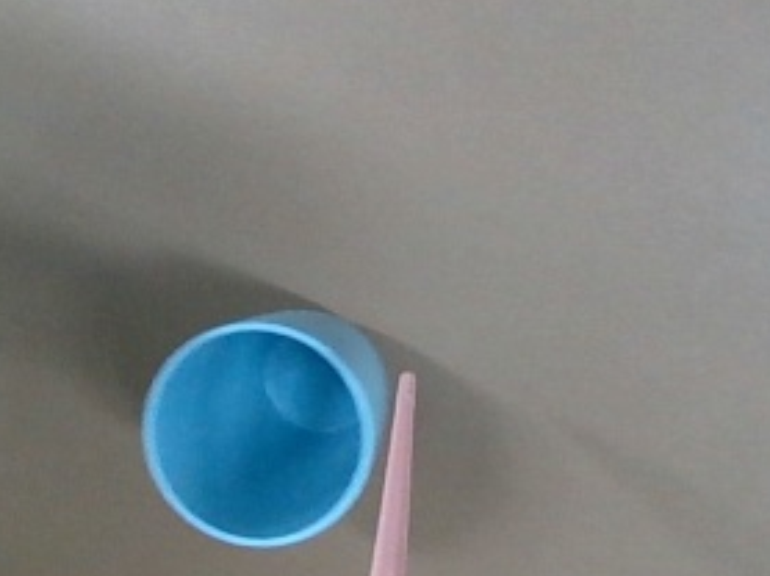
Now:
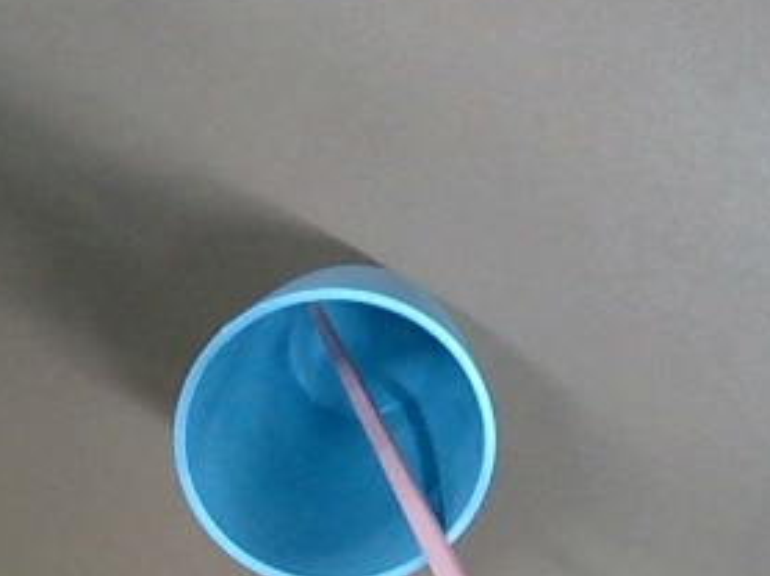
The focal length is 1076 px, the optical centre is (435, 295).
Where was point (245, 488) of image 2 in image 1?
[208, 479]
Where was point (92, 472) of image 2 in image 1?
[125, 491]
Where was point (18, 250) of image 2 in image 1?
[53, 324]
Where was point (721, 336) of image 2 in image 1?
[599, 334]
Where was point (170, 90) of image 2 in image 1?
[150, 191]
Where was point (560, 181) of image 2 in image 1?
[452, 225]
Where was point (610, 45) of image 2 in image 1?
[475, 114]
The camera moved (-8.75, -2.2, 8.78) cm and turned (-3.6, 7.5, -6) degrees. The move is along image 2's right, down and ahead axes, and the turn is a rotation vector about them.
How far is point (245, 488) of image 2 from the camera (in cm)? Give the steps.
Same point in image 1: (208, 479)
Lens distortion: small
With the camera's turn undone = (208, 479) rotated by (3.6, -7.5, 6) degrees = (43, 383)
Shift in x = 43 - 245 = -202 px
Pixels from centre = 43 - 435 = -392 px
Depth = (focal length * move right - pixels from centre * move ahead) / shift = (1076 * (-8.75) - (-392) * 8.78) / (-202) = (-9415 - (-3441.76)) / (-202) = -5973.24 / (-202) = 29.6 cm
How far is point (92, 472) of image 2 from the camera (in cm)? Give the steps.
Same point in image 1: (125, 491)
Lens distortion: small
With the camera's turn undone = (125, 491) rotated by (3.6, -7.5, 6) degrees = (-47, 388)
Shift in x = -47 - 92 = -139 px
Pixels from centre = -47 - 435 = -482 px
Depth = (focal length * move right - pixels from centre * move ahead) / shift = (1076 * (-8.75) - (-482) * 8.78) / (-139) = (-9415 - (-4231.96)) / (-139) = -5183.04 / (-139) = 37.3 cm
